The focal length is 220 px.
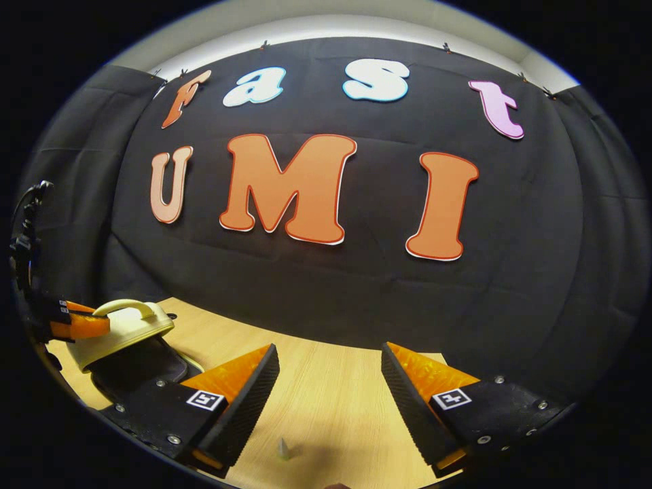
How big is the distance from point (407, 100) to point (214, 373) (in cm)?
65.3

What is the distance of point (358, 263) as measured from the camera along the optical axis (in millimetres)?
517

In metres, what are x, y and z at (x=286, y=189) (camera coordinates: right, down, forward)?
(-0.095, -0.151, 0.508)

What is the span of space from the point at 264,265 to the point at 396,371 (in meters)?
0.51

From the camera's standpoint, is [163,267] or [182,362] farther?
[163,267]

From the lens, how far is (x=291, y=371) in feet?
1.55

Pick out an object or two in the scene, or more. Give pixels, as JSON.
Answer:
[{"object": "handle", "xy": [146, 310]}, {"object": "tube", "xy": [282, 448]}]

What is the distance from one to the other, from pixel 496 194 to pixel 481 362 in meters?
0.63

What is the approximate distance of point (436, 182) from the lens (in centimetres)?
43.9

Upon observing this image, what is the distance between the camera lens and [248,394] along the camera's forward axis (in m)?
0.08

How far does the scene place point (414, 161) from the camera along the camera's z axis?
0.44 m

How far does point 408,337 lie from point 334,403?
301 mm

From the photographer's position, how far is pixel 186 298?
2.205 feet

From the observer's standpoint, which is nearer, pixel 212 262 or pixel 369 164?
pixel 369 164

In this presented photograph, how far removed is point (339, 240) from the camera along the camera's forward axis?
20.10 inches

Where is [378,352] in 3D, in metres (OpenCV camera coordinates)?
(0.165, 0.384, 0.590)

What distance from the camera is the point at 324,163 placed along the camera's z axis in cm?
48.0

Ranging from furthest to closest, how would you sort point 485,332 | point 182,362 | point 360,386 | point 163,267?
point 163,267 > point 485,332 > point 360,386 > point 182,362
